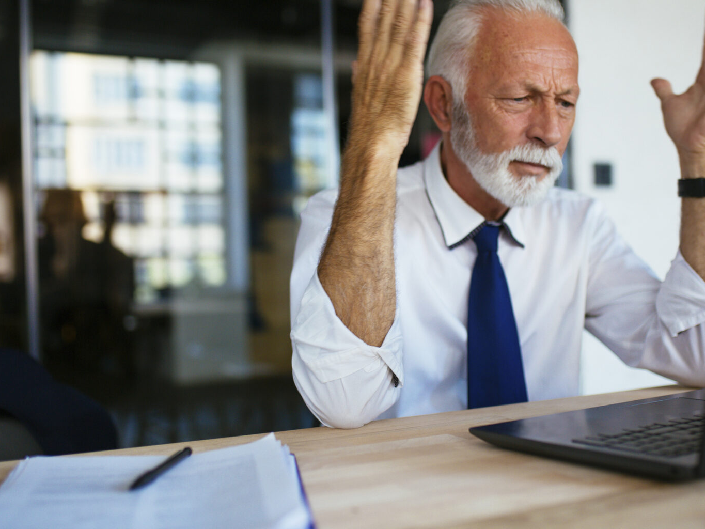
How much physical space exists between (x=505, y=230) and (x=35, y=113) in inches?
143

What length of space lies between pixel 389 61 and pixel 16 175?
3450 millimetres

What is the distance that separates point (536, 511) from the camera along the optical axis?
1.67 ft

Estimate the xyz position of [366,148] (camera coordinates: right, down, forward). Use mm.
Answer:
(23, -183, 1051)

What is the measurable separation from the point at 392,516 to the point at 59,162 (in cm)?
425

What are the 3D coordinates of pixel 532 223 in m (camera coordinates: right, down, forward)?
(0.42, -0.09, 1.51)

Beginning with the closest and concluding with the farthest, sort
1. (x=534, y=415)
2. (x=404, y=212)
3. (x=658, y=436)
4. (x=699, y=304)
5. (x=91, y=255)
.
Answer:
1. (x=658, y=436)
2. (x=534, y=415)
3. (x=699, y=304)
4. (x=404, y=212)
5. (x=91, y=255)

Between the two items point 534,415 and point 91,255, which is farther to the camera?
point 91,255

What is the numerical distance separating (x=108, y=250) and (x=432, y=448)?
414cm

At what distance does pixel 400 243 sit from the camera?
141 cm

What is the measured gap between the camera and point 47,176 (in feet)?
13.7

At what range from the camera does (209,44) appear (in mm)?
4954

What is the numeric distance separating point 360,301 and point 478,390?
14.7 inches

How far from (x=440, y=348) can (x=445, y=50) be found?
0.70 meters

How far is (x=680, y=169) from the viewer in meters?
1.33

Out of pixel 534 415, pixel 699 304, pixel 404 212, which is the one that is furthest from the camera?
pixel 404 212

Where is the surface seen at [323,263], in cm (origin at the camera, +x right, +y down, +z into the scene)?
(-5, 0, 105)

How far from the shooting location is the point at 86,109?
446 cm

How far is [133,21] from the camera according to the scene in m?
4.65

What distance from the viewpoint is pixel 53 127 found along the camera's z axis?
4300mm

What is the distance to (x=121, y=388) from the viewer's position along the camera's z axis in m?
4.53

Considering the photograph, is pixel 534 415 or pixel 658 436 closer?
pixel 658 436

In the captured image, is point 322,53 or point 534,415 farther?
point 322,53
